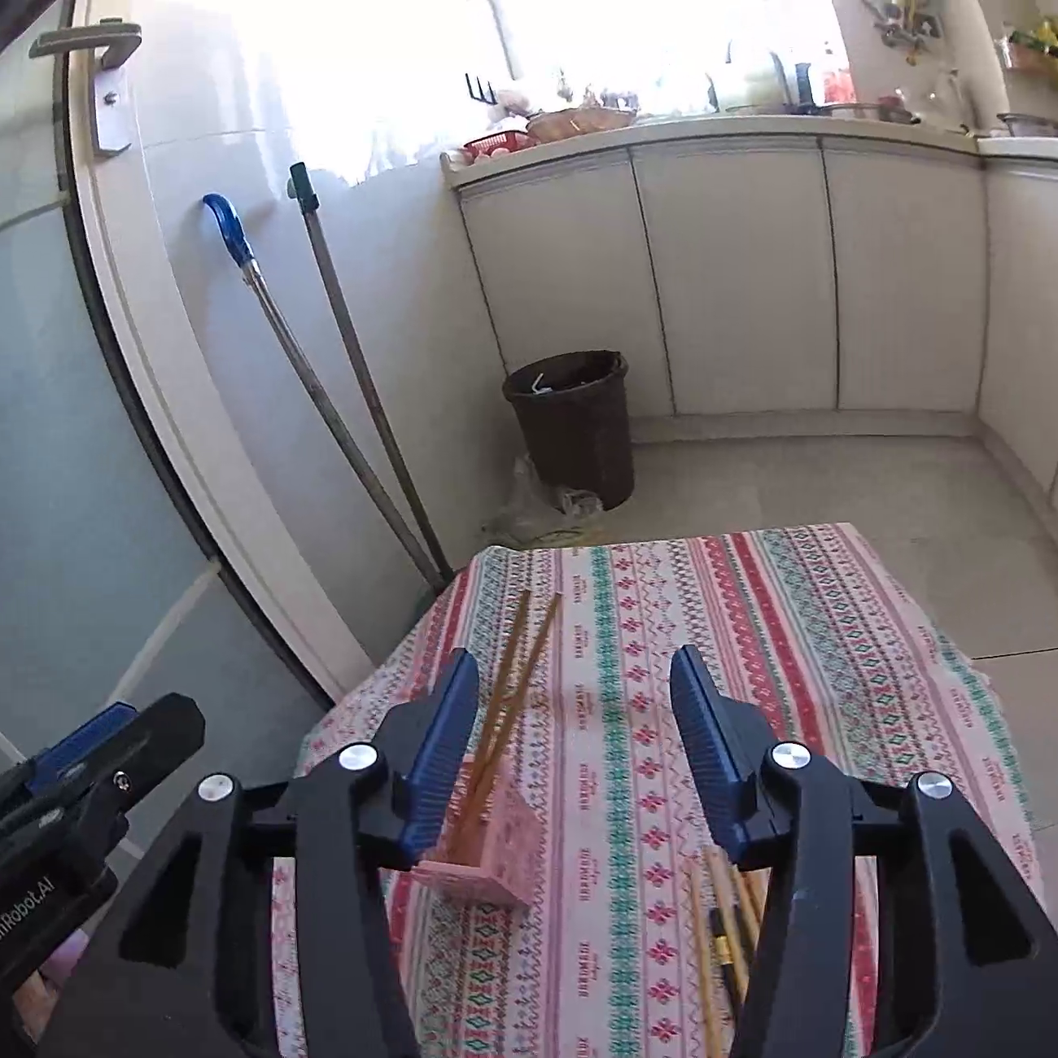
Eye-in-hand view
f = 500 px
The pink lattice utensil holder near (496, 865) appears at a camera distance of 23 centimeters.
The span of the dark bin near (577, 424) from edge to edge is 22 centimeters.
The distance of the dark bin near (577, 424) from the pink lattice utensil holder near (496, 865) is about 83 centimeters.
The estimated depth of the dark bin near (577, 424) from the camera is 95 centimeters.
